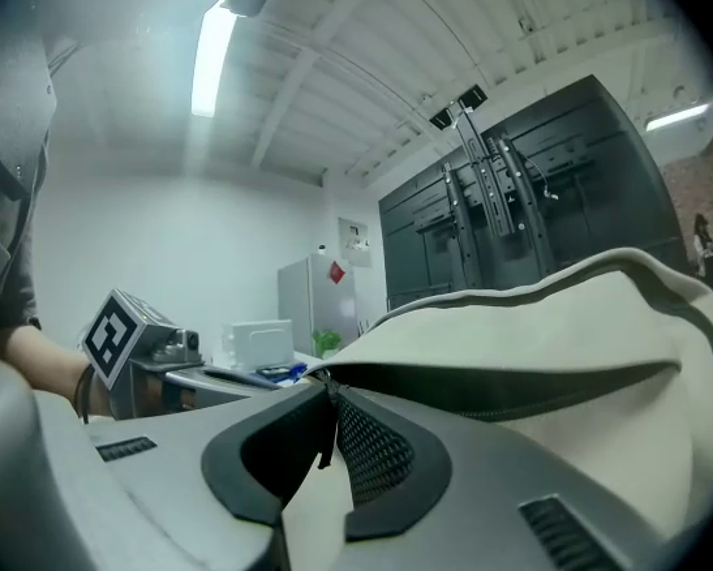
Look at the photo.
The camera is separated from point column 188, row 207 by 4.8 ft.
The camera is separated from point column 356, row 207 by 8.8 ft.
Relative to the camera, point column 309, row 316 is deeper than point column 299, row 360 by 1.3 ft.
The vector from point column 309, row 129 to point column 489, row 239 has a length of 7.2 ft.
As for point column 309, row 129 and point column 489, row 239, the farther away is point column 309, row 129.
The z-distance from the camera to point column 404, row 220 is 3.3 ft.
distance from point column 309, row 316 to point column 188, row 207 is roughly 5.3 ft
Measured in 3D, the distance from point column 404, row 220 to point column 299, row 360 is 3.3 ft.
